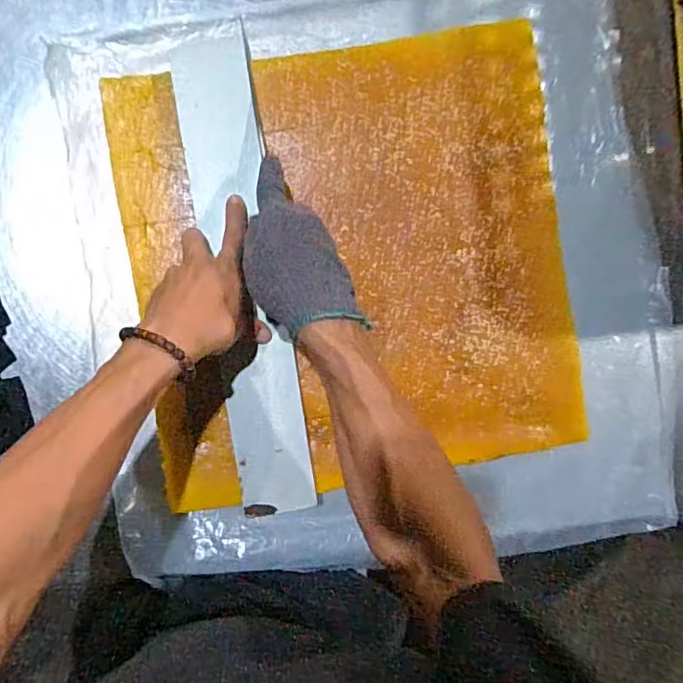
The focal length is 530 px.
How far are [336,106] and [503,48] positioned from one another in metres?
0.173

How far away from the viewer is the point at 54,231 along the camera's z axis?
510mm

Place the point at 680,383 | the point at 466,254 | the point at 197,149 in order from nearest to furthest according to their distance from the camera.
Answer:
the point at 197,149, the point at 466,254, the point at 680,383

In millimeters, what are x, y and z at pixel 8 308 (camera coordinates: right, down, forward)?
(-336, -34, 507)

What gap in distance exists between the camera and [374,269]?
1.710ft

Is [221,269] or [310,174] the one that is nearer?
[221,269]

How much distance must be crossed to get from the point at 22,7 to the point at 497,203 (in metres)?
0.503

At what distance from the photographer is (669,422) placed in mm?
588

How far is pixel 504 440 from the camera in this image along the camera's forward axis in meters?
0.538

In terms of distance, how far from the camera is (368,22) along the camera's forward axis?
1.784 feet

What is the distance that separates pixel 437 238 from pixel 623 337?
0.237 meters

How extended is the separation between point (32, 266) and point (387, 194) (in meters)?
0.362

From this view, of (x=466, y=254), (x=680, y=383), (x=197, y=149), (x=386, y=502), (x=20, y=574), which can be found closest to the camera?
(x=20, y=574)

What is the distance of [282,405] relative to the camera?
492mm

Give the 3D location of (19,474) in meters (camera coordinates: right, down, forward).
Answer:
(-0.192, 0.079, 0.299)

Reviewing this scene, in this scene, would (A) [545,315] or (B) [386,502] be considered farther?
(A) [545,315]

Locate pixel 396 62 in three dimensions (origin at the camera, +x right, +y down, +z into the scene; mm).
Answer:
(52, -269, 517)

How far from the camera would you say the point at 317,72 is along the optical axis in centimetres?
50.9

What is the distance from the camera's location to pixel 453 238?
531mm

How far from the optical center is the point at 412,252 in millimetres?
526

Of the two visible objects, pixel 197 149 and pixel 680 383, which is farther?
pixel 680 383

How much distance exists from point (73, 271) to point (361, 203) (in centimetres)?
29.6

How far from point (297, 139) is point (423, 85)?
5.20 inches
